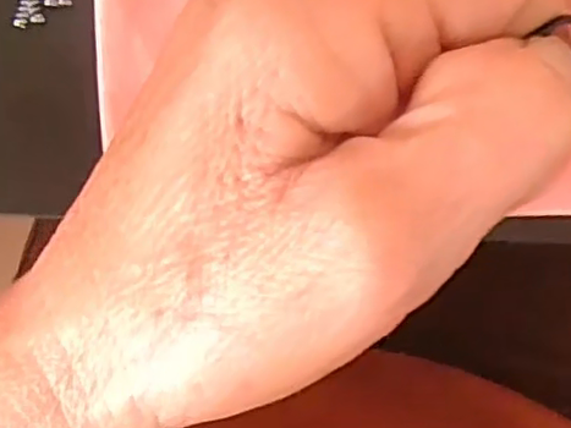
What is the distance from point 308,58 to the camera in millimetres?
105

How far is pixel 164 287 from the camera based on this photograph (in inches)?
4.39

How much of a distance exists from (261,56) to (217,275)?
3.2 cm

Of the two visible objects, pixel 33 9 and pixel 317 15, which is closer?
pixel 317 15

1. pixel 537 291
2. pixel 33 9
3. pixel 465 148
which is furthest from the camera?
pixel 537 291

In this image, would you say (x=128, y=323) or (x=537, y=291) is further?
(x=537, y=291)

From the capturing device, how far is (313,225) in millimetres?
103

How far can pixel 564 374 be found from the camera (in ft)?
1.22

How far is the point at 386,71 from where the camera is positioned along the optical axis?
0.11 meters

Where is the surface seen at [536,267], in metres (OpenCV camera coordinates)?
(0.122, 0.026, 0.380)

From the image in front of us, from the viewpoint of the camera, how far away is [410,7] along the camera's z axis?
0.11 m

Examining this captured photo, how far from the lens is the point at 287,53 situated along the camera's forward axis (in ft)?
0.35

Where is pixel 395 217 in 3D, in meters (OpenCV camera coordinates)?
(0.015, 0.000, 0.102)

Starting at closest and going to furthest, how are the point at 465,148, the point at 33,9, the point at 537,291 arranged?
the point at 465,148
the point at 33,9
the point at 537,291

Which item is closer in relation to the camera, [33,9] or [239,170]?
[239,170]

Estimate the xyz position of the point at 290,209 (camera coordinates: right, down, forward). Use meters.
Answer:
(0.001, -0.001, 0.103)

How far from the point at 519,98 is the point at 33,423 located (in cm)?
9.1

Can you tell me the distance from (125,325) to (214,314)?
0.02m

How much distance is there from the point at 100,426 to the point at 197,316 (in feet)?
0.10

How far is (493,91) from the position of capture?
105mm

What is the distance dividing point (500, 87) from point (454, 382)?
25.3cm

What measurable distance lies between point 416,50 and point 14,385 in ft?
0.28

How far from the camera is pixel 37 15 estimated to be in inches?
6.78
